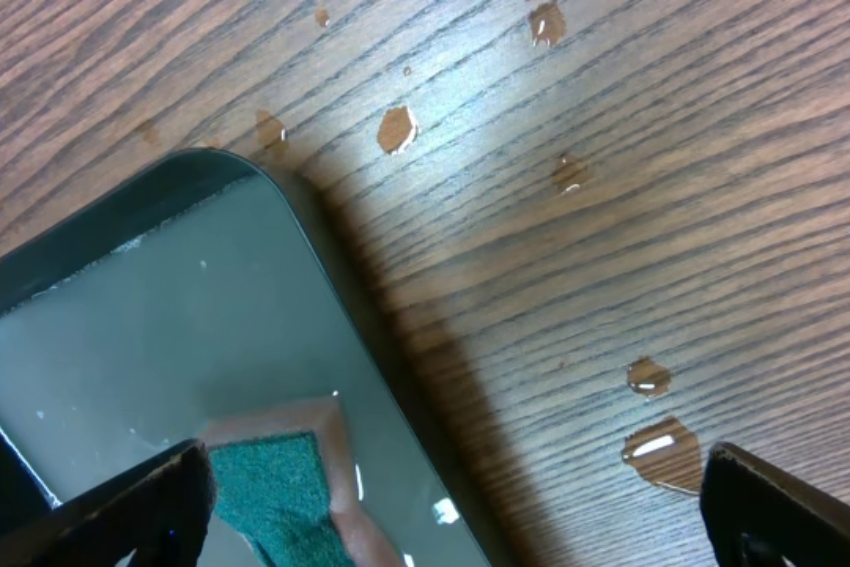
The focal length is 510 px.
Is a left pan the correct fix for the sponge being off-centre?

yes

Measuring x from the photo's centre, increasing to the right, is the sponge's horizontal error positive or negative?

negative

